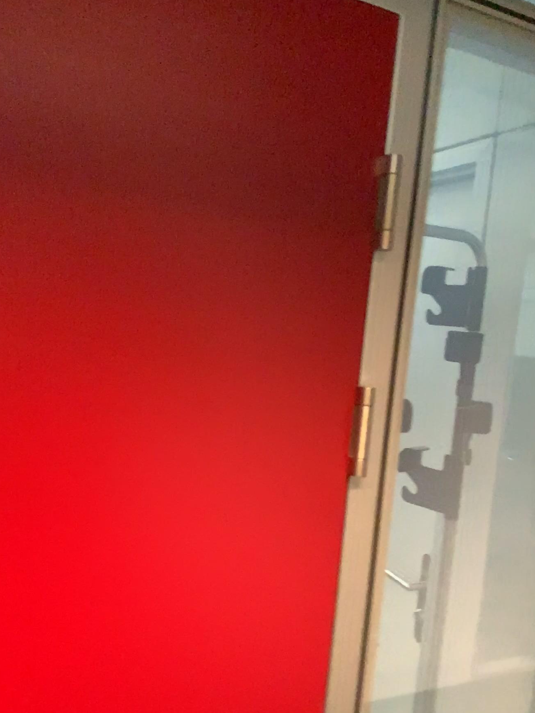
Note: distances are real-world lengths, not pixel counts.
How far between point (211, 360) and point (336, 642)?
1.45 ft

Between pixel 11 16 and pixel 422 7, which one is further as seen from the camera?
pixel 422 7

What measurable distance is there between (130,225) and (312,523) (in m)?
0.45

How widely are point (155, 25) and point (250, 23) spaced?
11 cm

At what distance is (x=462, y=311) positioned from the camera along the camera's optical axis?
5.19ft

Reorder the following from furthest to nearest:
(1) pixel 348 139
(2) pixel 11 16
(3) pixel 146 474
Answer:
(1) pixel 348 139, (3) pixel 146 474, (2) pixel 11 16

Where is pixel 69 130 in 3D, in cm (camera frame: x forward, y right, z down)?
(69, -21, -24)

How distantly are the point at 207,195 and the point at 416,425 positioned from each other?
117cm

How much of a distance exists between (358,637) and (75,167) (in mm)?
724

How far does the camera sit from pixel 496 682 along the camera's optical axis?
1140 mm

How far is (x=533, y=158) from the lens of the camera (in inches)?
42.3

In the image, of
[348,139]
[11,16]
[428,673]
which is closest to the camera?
[11,16]

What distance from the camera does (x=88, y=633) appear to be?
2.46 ft

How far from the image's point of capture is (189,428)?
0.78 metres

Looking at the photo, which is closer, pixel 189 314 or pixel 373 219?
pixel 189 314

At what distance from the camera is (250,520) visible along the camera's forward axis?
83cm

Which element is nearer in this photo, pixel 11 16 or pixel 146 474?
pixel 11 16

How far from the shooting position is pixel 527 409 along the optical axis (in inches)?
44.1

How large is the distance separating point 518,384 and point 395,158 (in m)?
0.47

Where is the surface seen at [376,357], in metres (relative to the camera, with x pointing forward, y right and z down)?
(0.88, 0.15, 0.00)

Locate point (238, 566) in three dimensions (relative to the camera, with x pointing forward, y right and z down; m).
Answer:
(0.83, -0.04, 0.27)

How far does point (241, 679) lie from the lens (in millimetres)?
844

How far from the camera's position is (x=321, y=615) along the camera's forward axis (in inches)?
34.9
